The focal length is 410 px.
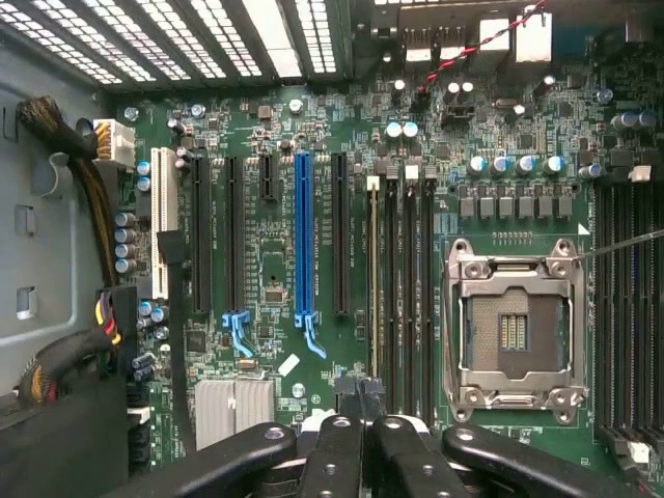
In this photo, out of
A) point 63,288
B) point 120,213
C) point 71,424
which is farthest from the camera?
point 120,213

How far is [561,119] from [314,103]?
0.453 feet

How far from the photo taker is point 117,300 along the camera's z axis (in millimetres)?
226

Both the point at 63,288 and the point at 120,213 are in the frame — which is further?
the point at 120,213

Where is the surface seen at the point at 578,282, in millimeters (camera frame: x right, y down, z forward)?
(135, 16, 222)

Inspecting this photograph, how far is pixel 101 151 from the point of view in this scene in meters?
0.216

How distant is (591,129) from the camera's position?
8.77 inches

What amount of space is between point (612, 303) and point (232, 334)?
208mm

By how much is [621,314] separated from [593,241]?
0.042 m

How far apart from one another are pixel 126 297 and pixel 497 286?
0.209m

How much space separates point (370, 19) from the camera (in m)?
0.201

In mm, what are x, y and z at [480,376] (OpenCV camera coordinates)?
(83, 67, 224)

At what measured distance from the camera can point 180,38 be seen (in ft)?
0.608

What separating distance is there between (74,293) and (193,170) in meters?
0.093

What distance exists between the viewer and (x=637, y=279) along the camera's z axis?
220 millimetres

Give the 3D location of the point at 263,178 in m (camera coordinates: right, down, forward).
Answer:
(-0.038, -0.042, 0.229)

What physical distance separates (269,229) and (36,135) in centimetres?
11.9

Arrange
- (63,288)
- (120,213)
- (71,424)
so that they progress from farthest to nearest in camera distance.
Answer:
(120,213)
(63,288)
(71,424)

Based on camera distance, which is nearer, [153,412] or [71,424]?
[71,424]

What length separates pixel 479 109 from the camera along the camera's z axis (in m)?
0.228

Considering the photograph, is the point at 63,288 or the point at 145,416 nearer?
the point at 63,288

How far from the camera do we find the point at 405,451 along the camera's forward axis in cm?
9.3

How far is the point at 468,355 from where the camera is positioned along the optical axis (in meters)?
0.226
